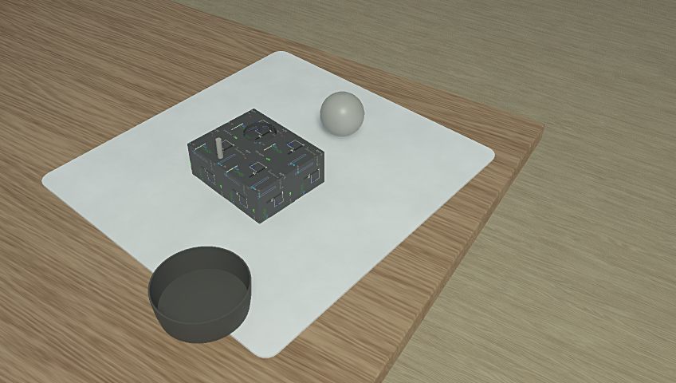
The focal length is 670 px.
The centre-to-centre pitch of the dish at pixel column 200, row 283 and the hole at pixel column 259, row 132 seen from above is 22.5 centimetres.
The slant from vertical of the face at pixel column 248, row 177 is 90°.
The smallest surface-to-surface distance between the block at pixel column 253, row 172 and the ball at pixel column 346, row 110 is 5.8 centimetres.
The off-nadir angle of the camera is 48°.
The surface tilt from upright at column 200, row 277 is 90°.
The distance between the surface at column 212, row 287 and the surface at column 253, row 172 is 13.9 centimetres.
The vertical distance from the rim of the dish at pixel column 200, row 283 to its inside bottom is 2.9 centimetres.
